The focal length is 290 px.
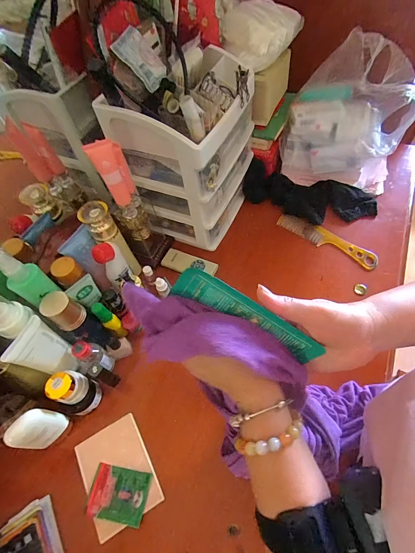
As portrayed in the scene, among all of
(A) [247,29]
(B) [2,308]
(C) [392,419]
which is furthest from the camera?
(A) [247,29]

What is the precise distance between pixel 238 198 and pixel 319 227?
0.187 metres

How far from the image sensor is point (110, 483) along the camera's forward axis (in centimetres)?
39.7

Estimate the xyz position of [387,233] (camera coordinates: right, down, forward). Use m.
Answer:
(0.364, -0.087, 0.564)

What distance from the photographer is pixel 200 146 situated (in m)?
0.405

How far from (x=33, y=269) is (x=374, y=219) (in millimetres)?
613

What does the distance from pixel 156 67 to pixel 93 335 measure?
405 mm

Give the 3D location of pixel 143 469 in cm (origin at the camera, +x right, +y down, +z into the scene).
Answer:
(-8.5, 26.3, 40.5)

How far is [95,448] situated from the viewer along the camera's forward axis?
1.395 ft

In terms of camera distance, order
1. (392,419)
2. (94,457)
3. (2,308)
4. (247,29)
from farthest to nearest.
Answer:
(247,29) → (94,457) → (2,308) → (392,419)

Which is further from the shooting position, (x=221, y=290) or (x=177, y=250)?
(x=177, y=250)

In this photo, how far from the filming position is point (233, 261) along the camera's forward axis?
0.580 metres

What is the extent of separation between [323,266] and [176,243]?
0.961ft

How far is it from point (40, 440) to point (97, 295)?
0.662ft

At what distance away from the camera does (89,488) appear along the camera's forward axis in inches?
15.82

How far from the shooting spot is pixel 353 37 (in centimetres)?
50.5

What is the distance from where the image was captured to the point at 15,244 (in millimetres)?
469

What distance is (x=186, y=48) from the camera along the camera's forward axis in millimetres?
437

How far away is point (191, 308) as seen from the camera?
0.251 metres

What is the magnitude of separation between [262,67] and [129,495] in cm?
71.8

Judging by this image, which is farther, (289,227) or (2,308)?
(289,227)

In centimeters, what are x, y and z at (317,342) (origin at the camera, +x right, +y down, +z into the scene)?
(9.9, 5.8, 25.3)
